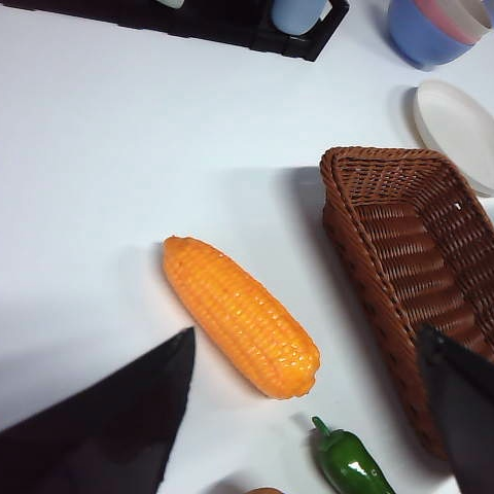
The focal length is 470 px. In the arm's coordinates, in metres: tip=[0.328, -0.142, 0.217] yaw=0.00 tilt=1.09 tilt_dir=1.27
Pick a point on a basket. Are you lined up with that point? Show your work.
Basket: pixel (382, 298)
Where the gripper would land if lowered straight down: (141, 477)
Offset right in the picture ≈ 0.134 m
Offset up in the picture ≈ 0.120 m
Picture right, in the arm's axes = (cos(yaw), sin(yaw)) = (cos(0.00), sin(0.00)) = (1.000, 0.000)
Picture up, in the arm's axes = (-sin(yaw), cos(yaw)) = (0.000, 1.000)
Move = offset right × picture right + offset up × picture up = 0.134 × (1.000, 0.000) + 0.120 × (0.000, 1.000) = (0.134, 0.120) m
Target = tip + move = (0.328, -0.142) + (0.134, 0.120) = (0.462, -0.022) m
Length of the move = √(0.134² + 0.120²) = 0.180 m
Lined up (within 0.02 m)? 0.180 ≥ 0.02, so no
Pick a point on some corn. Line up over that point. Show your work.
Corn: pixel (240, 316)
Where the gripper would land if lowered straight down: (141, 477)
Offset right in the picture ≈ 0.031 m
Offset up in the picture ≈ 0.086 m
Picture right, in the arm's axes = (cos(yaw), sin(yaw)) = (cos(0.00), sin(0.00)) = (1.000, 0.000)
Picture up, in the arm's axes = (-sin(yaw), cos(yaw)) = (0.000, 1.000)
Move = offset right × picture right + offset up × picture up = 0.031 × (1.000, 0.000) + 0.086 × (0.000, 1.000) = (0.031, 0.086) m
Target = tip + move = (0.328, -0.142) + (0.031, 0.086) = (0.359, -0.056) m
Length of the move = √(0.031² + 0.086²) = 0.091 m
Lined up to begin with (within 0.02 m)? 0.091 ≥ 0.02, so no
